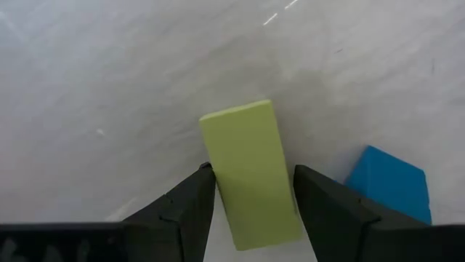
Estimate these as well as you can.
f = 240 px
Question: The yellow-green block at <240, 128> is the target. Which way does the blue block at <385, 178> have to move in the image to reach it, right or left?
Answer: Left.

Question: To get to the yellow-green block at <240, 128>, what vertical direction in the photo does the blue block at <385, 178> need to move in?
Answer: Up.

